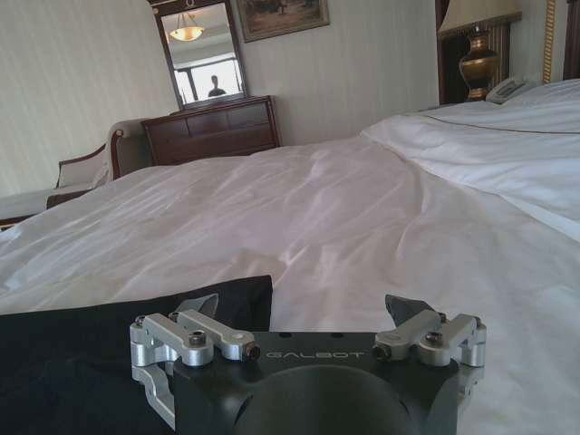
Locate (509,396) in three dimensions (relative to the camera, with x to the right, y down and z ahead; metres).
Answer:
(0.160, 0.126, 0.252)

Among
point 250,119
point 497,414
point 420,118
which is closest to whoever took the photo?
point 497,414

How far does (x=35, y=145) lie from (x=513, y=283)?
4.45 m

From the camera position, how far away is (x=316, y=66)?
10.969 feet

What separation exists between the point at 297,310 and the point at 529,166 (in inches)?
16.44

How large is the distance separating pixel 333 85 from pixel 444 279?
3.32 meters

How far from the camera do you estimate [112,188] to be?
52.20 inches

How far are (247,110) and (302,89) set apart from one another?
69.6cm

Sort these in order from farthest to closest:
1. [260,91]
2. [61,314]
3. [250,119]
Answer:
[260,91], [250,119], [61,314]

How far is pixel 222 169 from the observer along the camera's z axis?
4.355ft

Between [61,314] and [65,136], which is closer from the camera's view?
[61,314]

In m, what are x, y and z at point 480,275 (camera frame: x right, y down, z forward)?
(0.208, 0.059, 0.378)

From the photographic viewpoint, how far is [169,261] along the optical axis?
1.892 ft

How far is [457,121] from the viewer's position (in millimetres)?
977

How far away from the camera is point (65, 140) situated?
3.64 meters

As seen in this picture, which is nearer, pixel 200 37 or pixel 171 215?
pixel 171 215

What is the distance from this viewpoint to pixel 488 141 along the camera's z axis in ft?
2.37

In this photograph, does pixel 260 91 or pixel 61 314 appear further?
pixel 260 91

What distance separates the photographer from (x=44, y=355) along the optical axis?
400 millimetres

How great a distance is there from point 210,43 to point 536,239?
344.2cm

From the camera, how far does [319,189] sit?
2.600 feet

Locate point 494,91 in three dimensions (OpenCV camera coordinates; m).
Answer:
(1.130, -0.698, 1.913)

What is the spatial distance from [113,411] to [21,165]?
4.44 m
